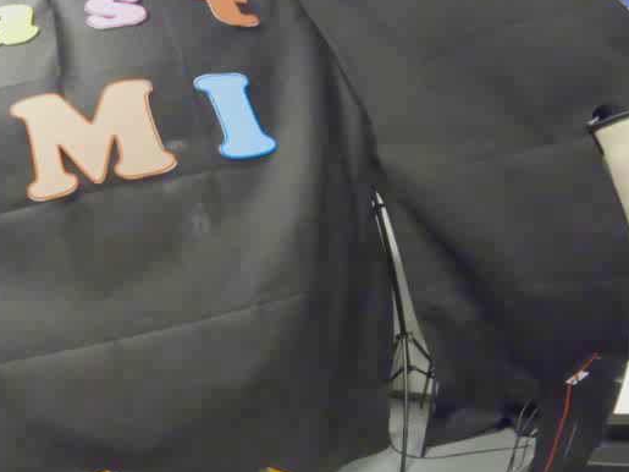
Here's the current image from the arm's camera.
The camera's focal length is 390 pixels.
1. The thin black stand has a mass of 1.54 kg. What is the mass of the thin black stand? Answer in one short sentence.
The thin black stand has a mass of 1.54 kg.
2. How far does the camera sit from the point at (109,240)? Tell me briefly.
The camera depth at the point at (109,240) is 75.6 centimetres.
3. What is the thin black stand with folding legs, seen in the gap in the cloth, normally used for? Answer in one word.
Support
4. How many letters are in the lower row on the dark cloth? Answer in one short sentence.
There are two letters in the lower row.
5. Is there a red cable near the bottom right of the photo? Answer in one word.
Yes
